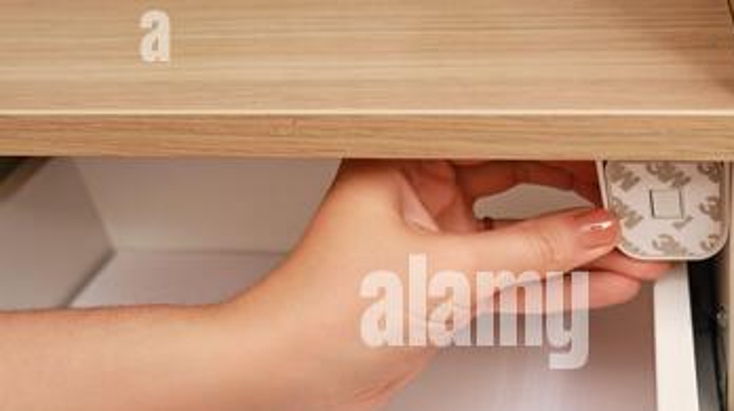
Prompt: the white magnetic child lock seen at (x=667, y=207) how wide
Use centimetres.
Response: 5.2 centimetres

